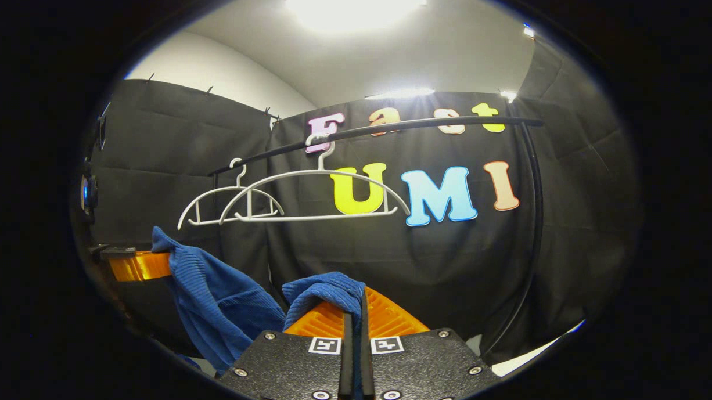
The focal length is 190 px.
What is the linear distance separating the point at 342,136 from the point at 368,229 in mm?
646

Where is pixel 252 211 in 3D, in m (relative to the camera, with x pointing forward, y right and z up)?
(1.049, -0.652, -0.081)

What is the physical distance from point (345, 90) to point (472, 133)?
7.175 ft

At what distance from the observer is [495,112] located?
2.701 feet

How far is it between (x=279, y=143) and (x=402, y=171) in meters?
0.922

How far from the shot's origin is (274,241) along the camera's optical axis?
1.050 meters

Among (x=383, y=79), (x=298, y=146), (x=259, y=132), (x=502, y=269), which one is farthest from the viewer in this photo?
(x=383, y=79)

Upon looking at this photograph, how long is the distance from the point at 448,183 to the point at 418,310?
0.732 m

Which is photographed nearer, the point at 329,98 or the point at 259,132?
the point at 259,132

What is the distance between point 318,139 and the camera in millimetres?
358

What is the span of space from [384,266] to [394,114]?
3.309 feet

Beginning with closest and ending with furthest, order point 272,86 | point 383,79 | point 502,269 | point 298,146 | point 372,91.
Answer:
point 298,146 < point 502,269 < point 272,86 < point 383,79 < point 372,91

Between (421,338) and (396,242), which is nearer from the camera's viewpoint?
(421,338)

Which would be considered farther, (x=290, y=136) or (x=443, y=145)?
(x=290, y=136)

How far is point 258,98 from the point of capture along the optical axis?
1428 mm

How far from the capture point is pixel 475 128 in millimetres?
856

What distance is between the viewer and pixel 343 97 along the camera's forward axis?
2.515m

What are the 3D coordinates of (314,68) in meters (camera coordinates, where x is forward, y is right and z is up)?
(1.731, -0.519, 1.872)

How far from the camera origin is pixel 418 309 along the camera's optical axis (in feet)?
2.367

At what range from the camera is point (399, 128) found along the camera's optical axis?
0.313 metres

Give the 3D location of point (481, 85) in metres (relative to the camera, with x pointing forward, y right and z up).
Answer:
(1.750, 1.856, 1.943)

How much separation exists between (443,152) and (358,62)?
72.58 inches

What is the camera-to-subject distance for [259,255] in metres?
0.979
